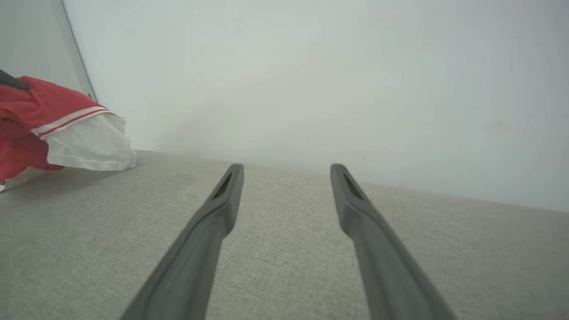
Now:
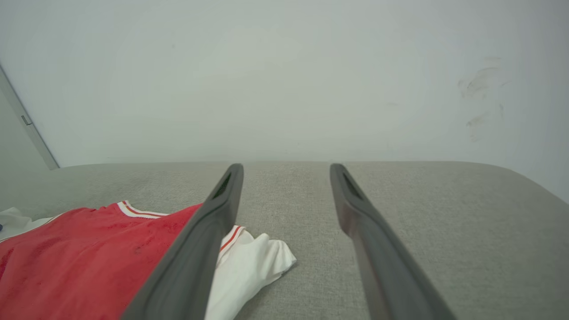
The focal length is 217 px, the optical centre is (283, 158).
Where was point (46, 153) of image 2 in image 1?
hidden
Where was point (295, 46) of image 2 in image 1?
[383, 41]
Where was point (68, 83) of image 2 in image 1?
[133, 67]
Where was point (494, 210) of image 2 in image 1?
out of view
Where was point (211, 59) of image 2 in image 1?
[279, 51]
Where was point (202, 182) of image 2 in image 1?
[255, 192]
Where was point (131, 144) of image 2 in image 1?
[184, 134]
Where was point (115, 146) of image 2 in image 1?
[169, 134]
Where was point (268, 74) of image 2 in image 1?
[343, 72]
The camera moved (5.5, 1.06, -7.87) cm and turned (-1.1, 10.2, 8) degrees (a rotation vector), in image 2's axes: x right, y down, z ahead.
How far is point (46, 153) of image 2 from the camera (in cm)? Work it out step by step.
In image 1: hidden, so can't triangulate
Depth ≈ 80.0 cm
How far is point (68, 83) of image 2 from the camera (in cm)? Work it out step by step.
In image 1: (133, 67)
Lens distortion: too large to triangulate
Depth ≈ 65.7 cm
